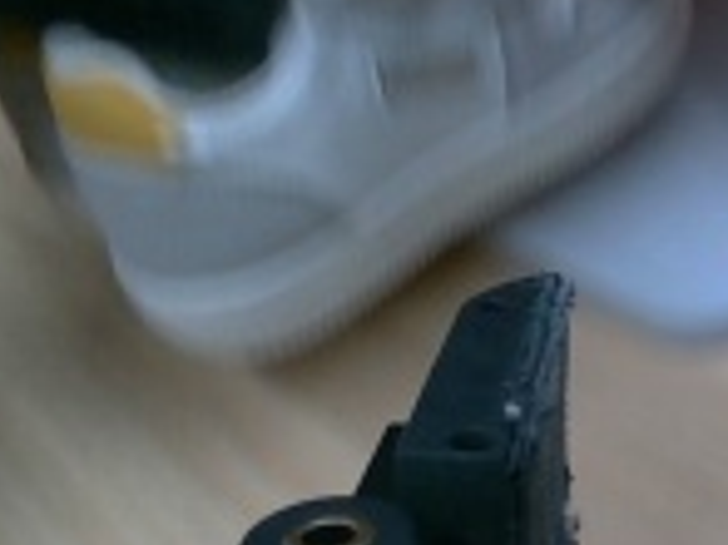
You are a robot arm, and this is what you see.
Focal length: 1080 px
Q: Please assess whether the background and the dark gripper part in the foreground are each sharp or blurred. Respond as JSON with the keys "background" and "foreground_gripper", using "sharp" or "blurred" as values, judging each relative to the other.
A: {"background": "blurred", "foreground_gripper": "sharp"}
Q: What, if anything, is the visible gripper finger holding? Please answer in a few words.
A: Nothing visible.
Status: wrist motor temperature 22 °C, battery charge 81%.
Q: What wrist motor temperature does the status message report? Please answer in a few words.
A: 22 °C
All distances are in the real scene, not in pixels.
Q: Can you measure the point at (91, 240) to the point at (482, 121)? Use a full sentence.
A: The point at (91, 240) and the point at (482, 121) are 150 mm apart.
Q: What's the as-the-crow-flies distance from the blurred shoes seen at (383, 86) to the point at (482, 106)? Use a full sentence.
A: Measured in 3D, the distance from the blurred shoes seen at (383, 86) to the point at (482, 106) is 26 mm.
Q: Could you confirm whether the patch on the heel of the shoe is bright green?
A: The patch on the heel of the shoe is yellow, not green.
